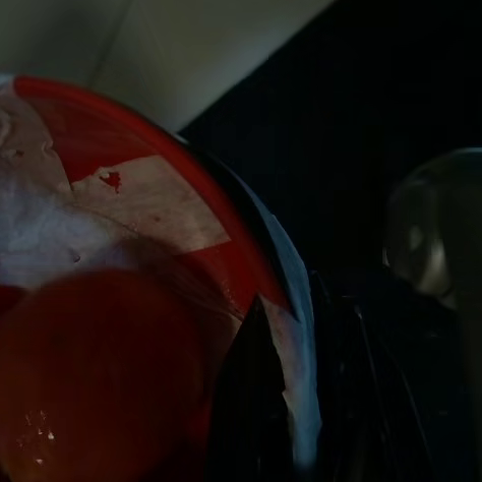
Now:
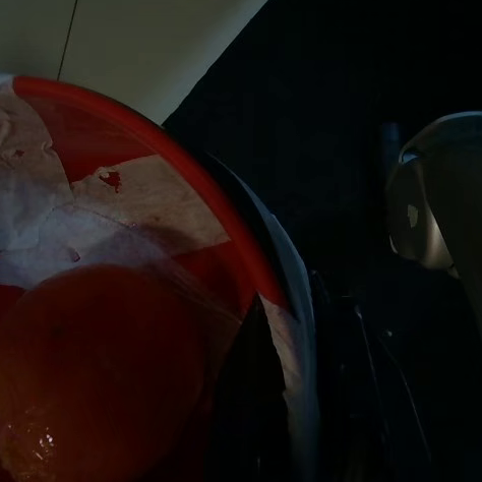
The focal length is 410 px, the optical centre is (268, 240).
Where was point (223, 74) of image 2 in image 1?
[334, 21]
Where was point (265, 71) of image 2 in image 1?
[380, 23]
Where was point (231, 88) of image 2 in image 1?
[341, 36]
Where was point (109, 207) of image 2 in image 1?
moved
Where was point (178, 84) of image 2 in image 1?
[283, 25]
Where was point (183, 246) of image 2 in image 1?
moved
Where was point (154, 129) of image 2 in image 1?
on the gripper
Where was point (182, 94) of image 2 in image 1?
[286, 35]
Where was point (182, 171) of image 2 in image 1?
on the gripper
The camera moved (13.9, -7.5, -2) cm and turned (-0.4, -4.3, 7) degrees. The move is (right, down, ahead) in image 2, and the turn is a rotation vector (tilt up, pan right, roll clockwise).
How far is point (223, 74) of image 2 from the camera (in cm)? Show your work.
Match in image 1: (334, 21)
Lens distortion: small
Without the rotation = (334, 21) rotated by (0.4, 4.3, -7) degrees = (338, 6)
Disparity in x = 338 − 223 = 115 px
Pixels from centre = 338 − 268 = 70 px
Depth = (focal length × move right − pixels from centre × move ahead) ÷ disparity = (410 × 13.9 − 70 × (-2)) ÷ 115 = (5699 − (-140)) ÷ 115 = 5839 ÷ 115 = 50.8 cm
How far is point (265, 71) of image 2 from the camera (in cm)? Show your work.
Match in image 1: (380, 23)
Lens distortion: small
Without the rotation = (380, 23) rotated by (0.4, 4.3, -7) degrees = (386, 0)
Disparity in x = 386 − 265 = 121 px
Pixels from centre = 386 − 268 = 118 px
Depth = (focal length × move right − pixels from centre × move ahead) ÷ disparity = (410 × 13.9 − 118 × (-2)) ÷ 121 = (5699 − (-236)) ÷ 121 = 5935 ÷ 121 = 49.0 cm
